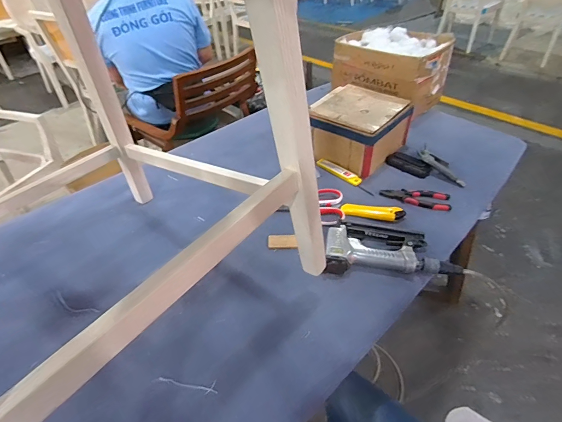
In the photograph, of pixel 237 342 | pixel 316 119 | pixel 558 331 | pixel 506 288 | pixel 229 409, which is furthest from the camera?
pixel 506 288

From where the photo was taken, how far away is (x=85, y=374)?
11.13 inches

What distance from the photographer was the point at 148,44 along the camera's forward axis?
150.2 cm

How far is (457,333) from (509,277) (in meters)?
0.444

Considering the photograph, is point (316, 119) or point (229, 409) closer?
point (229, 409)

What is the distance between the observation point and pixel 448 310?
139.3cm

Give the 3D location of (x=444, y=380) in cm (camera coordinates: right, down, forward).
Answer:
(58.1, 60.2, 121.8)

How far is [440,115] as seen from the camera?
107.4 cm

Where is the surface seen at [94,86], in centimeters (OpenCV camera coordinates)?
(-35.2, -23.4, 64.5)

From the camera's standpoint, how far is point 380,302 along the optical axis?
0.630 meters

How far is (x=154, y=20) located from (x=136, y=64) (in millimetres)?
203

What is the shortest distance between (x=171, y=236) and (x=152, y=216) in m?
0.096

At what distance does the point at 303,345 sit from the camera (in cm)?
54.3

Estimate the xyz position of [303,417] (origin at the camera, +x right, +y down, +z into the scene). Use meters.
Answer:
(0.031, 0.289, 0.479)

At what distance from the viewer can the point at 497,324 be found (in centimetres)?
137.6

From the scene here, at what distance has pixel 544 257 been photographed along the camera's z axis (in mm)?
1621

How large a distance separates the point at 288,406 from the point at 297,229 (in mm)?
253

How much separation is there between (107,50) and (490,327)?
1991 millimetres

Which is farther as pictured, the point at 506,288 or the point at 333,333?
the point at 506,288

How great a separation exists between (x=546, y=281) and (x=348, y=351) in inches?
56.35

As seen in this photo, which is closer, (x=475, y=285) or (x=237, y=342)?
(x=237, y=342)

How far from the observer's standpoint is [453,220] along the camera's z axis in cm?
77.5

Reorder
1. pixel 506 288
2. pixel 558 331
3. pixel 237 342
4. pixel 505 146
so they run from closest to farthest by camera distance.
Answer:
1. pixel 237 342
2. pixel 505 146
3. pixel 558 331
4. pixel 506 288
